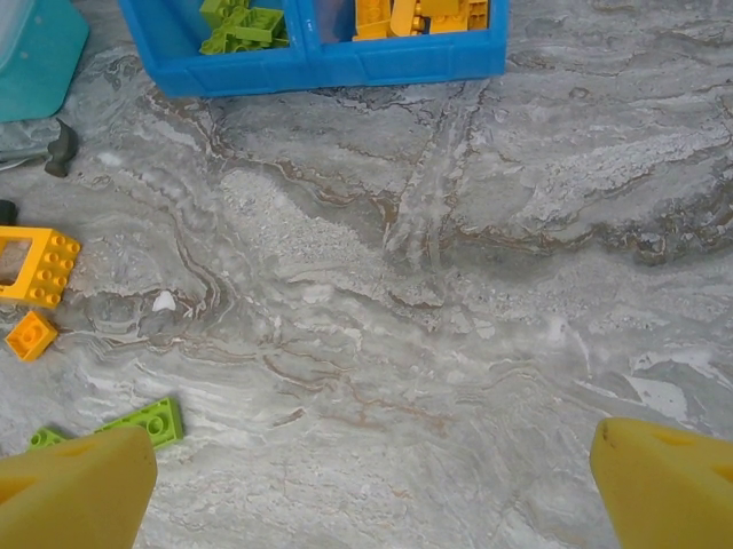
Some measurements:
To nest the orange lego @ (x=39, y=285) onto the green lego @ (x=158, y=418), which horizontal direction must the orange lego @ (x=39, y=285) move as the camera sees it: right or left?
right
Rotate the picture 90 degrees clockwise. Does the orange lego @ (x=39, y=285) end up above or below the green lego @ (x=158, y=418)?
above
